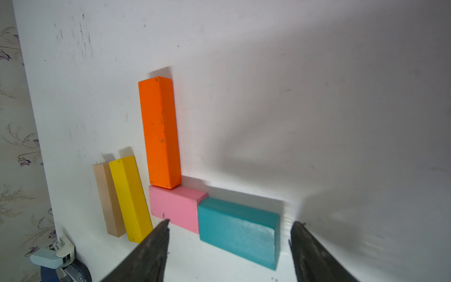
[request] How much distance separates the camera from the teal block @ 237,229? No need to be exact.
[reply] 10 cm.
